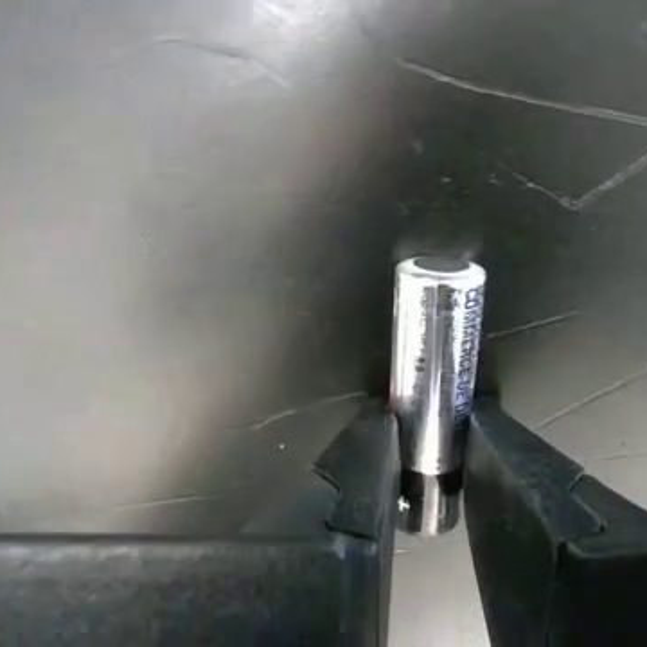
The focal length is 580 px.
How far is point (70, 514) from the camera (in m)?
0.120
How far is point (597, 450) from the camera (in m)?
0.106
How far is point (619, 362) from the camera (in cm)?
9.9
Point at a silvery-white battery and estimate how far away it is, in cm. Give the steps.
Position in the image: (437, 299)
Opposite edges: (427, 473), (441, 258)
Apparent span = √((441 − 427)² + (473 − 258)²) = 215 px
Real span ≈ 3.5 cm
Depth = focal length × real span / apparent span = 580 × 3.5 / 215 = 9.4 cm
